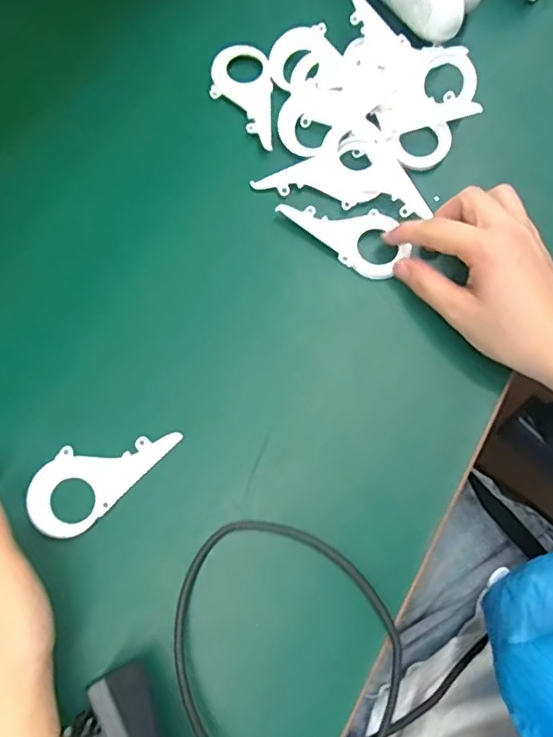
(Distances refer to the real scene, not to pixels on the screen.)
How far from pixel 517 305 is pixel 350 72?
0.718 feet

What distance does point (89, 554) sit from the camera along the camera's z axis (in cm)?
33.2

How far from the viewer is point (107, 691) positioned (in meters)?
0.281

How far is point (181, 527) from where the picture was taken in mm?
345

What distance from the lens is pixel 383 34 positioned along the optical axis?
421 millimetres

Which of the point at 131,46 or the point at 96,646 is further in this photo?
the point at 131,46

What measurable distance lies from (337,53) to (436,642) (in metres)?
0.443

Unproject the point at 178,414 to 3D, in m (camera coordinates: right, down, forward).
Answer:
(-0.062, 0.029, 0.361)

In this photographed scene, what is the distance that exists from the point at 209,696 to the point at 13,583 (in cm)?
12.6

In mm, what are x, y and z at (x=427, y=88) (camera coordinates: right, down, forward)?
(113, -210, 429)

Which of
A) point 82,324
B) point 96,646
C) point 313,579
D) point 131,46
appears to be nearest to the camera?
point 96,646

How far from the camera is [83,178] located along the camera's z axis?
0.418 metres

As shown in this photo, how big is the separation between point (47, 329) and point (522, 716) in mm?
352

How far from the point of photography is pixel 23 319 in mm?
393

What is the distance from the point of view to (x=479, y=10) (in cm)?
46.3

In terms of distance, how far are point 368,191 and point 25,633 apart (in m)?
0.338

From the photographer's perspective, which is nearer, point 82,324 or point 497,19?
point 82,324

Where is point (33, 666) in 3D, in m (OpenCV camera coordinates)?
(-0.118, 0.145, 0.279)

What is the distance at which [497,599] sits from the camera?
13.37 inches

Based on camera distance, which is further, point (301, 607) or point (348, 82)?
point (348, 82)

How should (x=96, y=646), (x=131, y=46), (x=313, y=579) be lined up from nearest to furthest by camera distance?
(x=96, y=646) < (x=313, y=579) < (x=131, y=46)

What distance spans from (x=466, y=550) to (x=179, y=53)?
1.469 feet

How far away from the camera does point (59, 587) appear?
1.057ft
